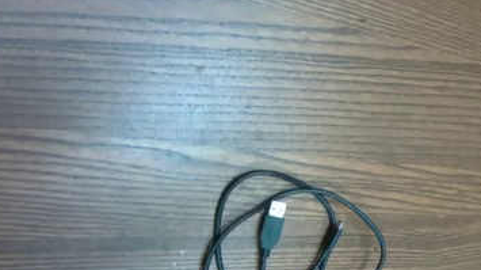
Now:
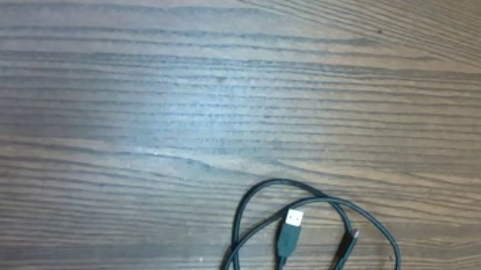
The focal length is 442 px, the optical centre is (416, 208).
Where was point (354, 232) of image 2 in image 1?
[338, 224]
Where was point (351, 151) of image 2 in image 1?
[335, 141]
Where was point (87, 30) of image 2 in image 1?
[57, 16]
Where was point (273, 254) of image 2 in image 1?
[256, 246]
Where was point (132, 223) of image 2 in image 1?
[109, 216]
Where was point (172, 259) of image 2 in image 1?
[152, 253]
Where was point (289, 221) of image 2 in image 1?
[272, 213]
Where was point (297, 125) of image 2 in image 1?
[279, 115]
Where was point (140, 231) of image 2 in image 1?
[118, 224]
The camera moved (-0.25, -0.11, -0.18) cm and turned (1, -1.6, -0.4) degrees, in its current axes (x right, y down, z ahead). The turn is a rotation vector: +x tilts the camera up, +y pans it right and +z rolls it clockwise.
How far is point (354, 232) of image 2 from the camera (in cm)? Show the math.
Match in image 1: (338, 224)
Lens distortion: small
Corrected for the turn = (338, 224) rotated by (-1, 1.6, 0.4) degrees = (350, 231)
Disparity in x = 350 - 354 = -4 px, too small to triangulate
Depth ~ 41.3 cm
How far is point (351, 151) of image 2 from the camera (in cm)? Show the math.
Match in image 1: (335, 141)
Lens distortion: small
Corrected for the turn = (335, 141) rotated by (-1, 1.6, 0.4) degrees = (348, 149)
Disparity in x = 348 - 351 = -3 px, too small to triangulate
Depth ~ 41.3 cm
